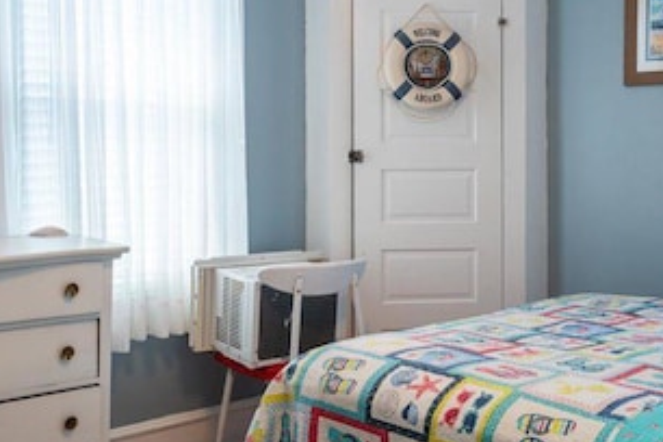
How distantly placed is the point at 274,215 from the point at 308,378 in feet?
6.03

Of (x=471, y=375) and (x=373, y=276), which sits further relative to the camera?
(x=373, y=276)

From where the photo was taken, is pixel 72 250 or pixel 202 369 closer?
pixel 72 250

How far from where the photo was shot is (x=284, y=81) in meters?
4.04

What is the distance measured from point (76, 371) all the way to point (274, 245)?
1.40m

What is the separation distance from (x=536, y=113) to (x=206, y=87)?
1523mm

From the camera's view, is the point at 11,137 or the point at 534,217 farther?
the point at 534,217

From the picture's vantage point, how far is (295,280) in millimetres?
3270

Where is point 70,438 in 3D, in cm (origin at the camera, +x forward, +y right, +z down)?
(280, -81, 67)

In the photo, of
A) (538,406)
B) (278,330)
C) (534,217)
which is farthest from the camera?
(534,217)

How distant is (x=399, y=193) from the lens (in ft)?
13.3

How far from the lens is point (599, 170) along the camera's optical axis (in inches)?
159

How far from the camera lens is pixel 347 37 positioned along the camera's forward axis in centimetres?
402

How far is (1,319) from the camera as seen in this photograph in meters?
2.61

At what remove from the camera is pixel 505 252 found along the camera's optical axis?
161 inches

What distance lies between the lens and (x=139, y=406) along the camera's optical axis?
3.62 meters

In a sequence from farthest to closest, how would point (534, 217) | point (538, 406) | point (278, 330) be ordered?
point (534, 217) → point (278, 330) → point (538, 406)

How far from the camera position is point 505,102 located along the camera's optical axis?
4064 millimetres

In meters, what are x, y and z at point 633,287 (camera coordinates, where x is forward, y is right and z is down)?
(3.94, 1.33, 0.29)

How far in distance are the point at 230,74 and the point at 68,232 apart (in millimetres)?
970

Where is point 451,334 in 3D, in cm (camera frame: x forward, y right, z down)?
(245, 33, 31)

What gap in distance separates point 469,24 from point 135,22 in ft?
4.91

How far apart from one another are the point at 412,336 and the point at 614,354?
1.72ft
